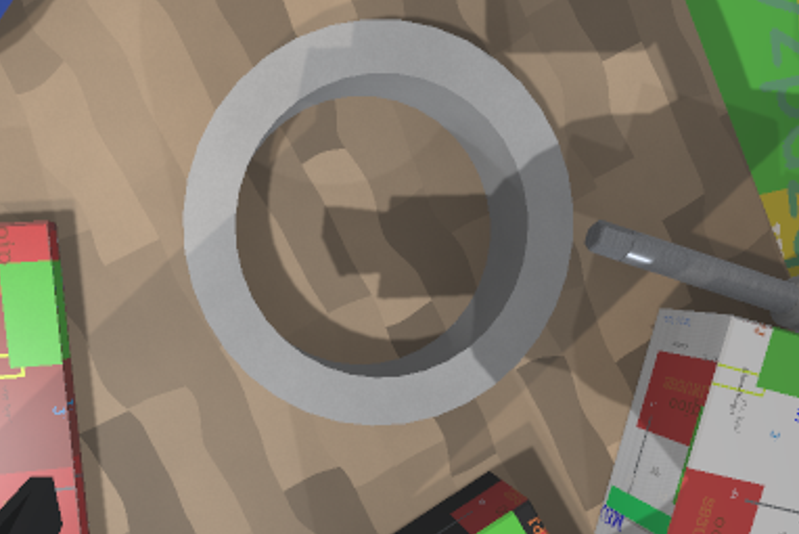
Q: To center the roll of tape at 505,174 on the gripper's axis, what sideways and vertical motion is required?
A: 0.04 meters to the right / 0.00 meters up
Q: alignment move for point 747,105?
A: 0.12 meters to the right / 0.02 meters up
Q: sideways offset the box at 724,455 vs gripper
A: 0.10 meters to the right
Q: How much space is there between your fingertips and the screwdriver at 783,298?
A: about 0.18 meters
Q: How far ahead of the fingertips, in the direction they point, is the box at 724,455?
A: about 0.09 meters
